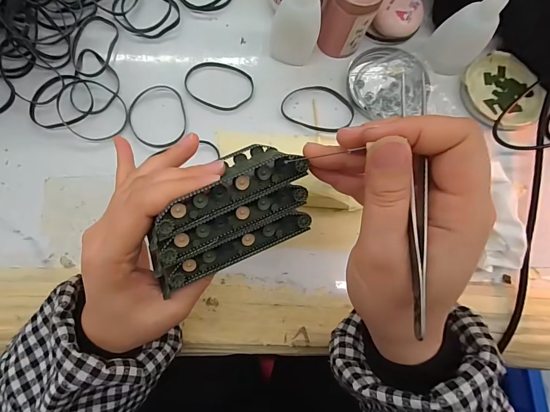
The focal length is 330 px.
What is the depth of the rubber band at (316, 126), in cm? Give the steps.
Edge pixels: (283, 98), (352, 122)
True size ≈ 7.1 cm
Size in the image = sqrt((352 - 283)^2 + (122 - 98)^2) = 73 px
Distance = focal length * true size / size in the image = 330 * 7.1 / 73 = 32.1 cm
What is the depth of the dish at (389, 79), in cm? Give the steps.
Edge pixels: (346, 83), (429, 83)
True size ≈ 8.2 cm
Size in the image = 429 - 346 = 83 px
Distance = focal length * true size / size in the image = 330 * 8.2 / 83 = 32.6 cm
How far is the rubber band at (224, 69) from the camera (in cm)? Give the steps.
Edge pixels: (183, 86), (254, 86)
True size ≈ 7.0 cm
Size in the image = 254 - 183 = 71 px
Distance = focal length * true size / size in the image = 330 * 7.0 / 71 = 32.5 cm
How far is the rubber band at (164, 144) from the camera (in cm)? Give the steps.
Edge pixels: (157, 84), (157, 152)
True size ≈ 6.5 cm
Size in the image = 152 - 84 = 68 px
Distance = focal length * true size / size in the image = 330 * 6.5 / 68 = 31.5 cm
